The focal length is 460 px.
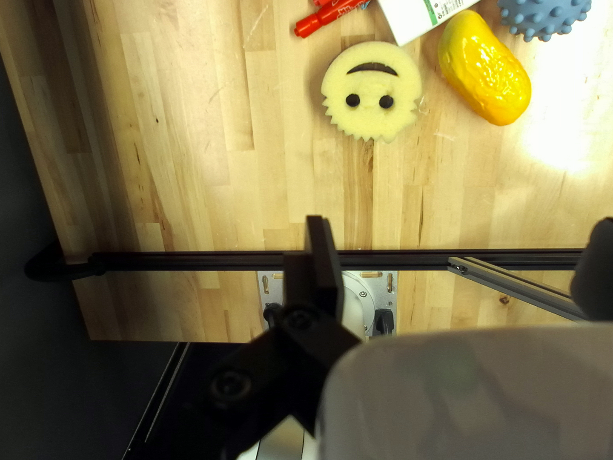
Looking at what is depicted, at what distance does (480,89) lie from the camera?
0.460 m

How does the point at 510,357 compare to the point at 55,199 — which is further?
the point at 55,199

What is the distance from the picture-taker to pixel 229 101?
52.6 cm

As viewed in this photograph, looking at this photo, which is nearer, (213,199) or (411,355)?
(411,355)

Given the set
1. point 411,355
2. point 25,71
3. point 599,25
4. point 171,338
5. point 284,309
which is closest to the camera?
point 411,355

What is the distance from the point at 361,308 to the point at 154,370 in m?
0.583

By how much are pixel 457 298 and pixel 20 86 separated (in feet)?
2.028

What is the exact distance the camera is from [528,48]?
1.592ft

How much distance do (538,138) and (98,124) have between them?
51.5 centimetres

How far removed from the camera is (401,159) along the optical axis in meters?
0.543

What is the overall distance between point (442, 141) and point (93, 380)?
659 millimetres

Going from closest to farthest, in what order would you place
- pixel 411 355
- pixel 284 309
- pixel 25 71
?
pixel 411 355, pixel 284 309, pixel 25 71

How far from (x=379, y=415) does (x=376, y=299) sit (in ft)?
1.856

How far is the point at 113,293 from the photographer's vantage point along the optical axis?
2.148 ft

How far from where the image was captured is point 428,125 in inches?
20.62

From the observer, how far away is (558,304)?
18.78 inches

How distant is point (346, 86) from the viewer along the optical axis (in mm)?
476

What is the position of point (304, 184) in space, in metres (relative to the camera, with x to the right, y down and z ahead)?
(-0.004, -0.056, 0.563)

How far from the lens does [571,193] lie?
0.547 metres

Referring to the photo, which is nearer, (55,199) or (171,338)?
(55,199)

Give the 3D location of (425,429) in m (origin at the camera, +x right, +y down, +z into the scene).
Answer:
(0.017, 0.028, 0.066)

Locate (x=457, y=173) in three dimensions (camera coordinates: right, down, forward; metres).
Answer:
(0.176, -0.065, 0.546)

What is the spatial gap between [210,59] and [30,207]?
33.1 centimetres
